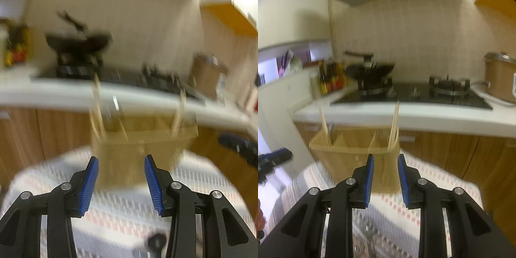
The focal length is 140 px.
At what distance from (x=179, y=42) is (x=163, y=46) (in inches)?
5.57

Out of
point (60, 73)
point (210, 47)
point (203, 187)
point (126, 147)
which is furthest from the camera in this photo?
point (210, 47)

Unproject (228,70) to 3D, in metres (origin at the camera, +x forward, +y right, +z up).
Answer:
(0.665, 0.633, 0.364)

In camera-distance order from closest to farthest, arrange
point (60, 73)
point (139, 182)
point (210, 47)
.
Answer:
point (139, 182) → point (60, 73) → point (210, 47)

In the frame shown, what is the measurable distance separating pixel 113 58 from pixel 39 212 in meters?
0.944

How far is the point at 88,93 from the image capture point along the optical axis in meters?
0.357

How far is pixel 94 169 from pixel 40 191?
0.676 feet

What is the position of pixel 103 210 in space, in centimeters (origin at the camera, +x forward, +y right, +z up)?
(22.5, -4.5, -15.2)

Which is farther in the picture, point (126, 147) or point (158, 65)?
point (158, 65)

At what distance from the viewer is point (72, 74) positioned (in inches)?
18.62

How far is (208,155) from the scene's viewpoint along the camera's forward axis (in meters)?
0.707

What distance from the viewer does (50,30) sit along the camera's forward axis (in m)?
0.626

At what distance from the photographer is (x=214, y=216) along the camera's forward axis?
53 millimetres

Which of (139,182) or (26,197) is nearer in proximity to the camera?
(26,197)

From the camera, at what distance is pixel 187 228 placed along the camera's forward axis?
0.157 ft

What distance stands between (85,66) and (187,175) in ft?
1.882

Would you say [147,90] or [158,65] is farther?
[158,65]

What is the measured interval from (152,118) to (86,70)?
0.416m

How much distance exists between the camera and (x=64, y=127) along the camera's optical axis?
42.0 cm

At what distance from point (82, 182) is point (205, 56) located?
907 mm

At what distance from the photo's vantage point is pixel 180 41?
84.0 centimetres

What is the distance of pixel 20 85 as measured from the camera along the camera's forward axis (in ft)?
1.058

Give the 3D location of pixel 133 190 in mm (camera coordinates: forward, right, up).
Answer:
(276, 10, -129)
